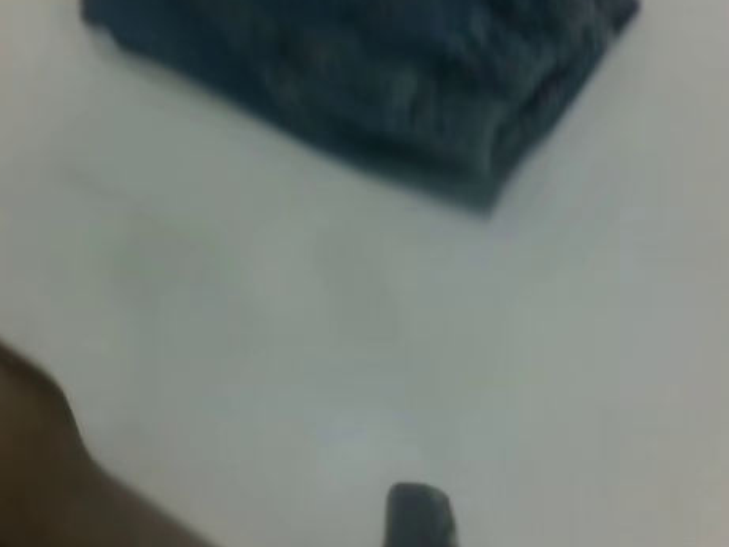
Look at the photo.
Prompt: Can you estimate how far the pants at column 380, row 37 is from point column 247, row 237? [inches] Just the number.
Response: 5.2

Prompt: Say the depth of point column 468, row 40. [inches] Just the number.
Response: 20.7

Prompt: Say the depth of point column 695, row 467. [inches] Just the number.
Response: 19.8

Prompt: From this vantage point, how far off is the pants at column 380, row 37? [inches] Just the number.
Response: 20.9

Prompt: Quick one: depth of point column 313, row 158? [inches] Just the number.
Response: 21.2

